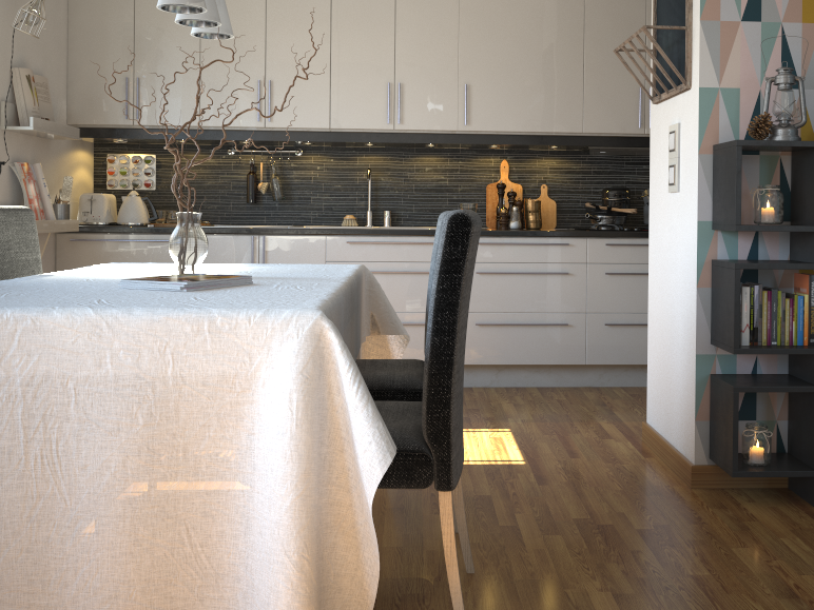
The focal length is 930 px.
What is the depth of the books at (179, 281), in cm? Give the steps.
Endpoints: (121, 282), (252, 282)
Real span: about 33.1 cm
Apparent span = 252 - 121 = 131 px
Distance = focal length * real span / apparent span = 930 * 33.1 / 131 = 235.0 cm
